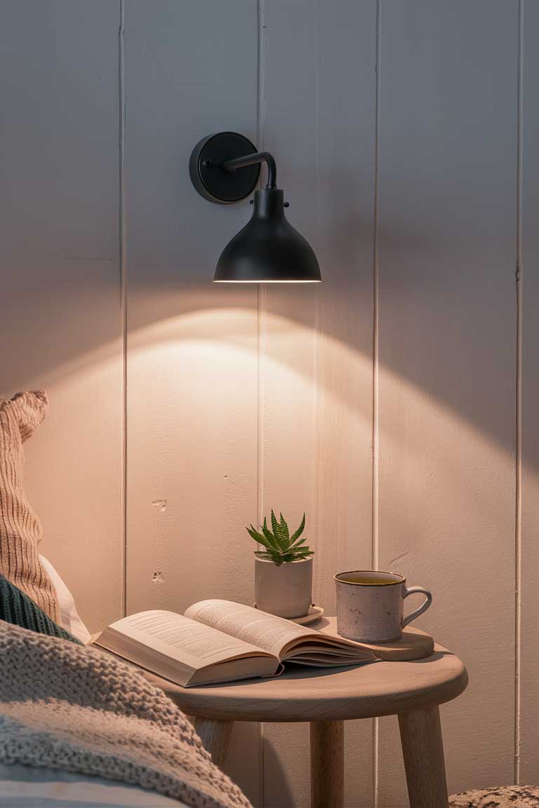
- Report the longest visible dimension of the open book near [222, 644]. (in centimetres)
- 31.6cm
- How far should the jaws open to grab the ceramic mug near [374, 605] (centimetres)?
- 8.6cm
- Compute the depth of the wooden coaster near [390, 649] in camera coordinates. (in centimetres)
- 159.9cm
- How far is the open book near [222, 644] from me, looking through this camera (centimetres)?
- 153.6cm
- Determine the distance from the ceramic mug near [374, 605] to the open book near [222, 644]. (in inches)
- 7.8in
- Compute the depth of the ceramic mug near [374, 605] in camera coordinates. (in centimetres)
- 161.7cm
